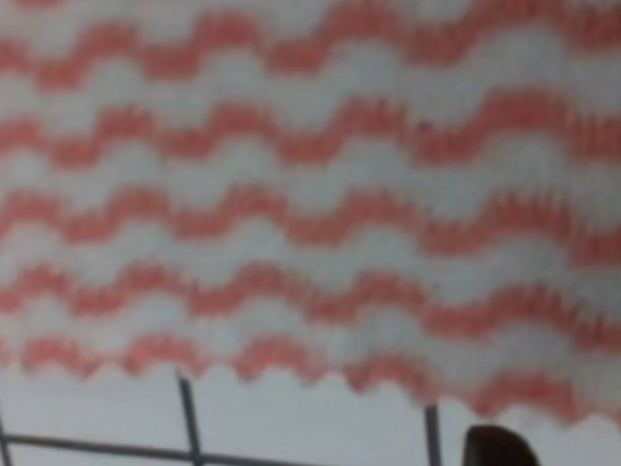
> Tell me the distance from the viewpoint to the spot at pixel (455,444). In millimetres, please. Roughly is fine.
150
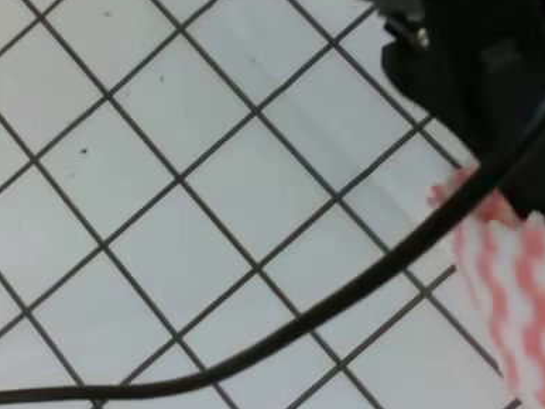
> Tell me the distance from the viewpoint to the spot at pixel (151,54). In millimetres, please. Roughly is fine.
350
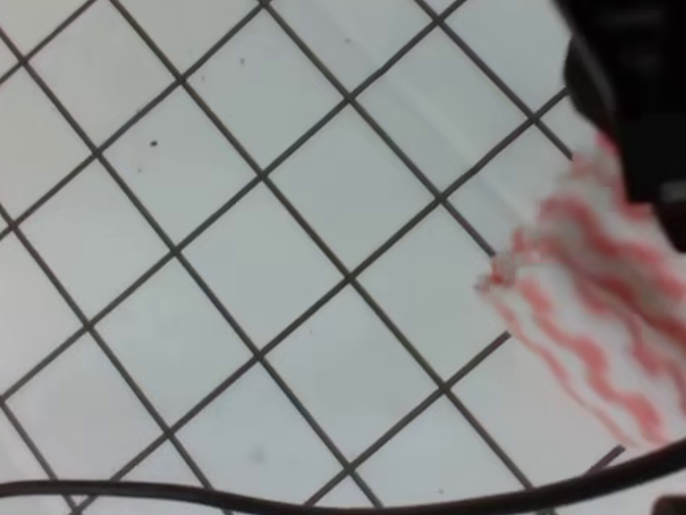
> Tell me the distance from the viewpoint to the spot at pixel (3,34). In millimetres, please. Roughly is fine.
361
